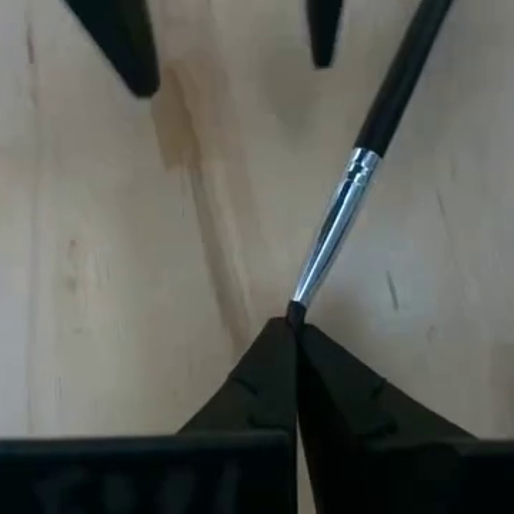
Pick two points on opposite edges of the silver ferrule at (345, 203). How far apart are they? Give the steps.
Real size ≈ 4.3 cm
Opposite edges: (301, 303), (369, 150)
Apparent size = sqrt((369 - 301)^2 + (303 - 150)^2) = 167 px
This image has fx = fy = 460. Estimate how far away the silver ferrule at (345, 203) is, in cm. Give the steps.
Distance = focal length * real size / apparent size = 460 * 4.3 / 167 = 11.8 cm
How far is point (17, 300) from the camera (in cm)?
12.5
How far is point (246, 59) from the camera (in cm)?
13.1
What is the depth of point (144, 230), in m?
0.125
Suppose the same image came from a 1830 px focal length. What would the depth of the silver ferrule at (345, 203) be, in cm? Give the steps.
Distance = focal length * real size / apparent size = 1830 * 4.3 / 167 = 47.1 cm
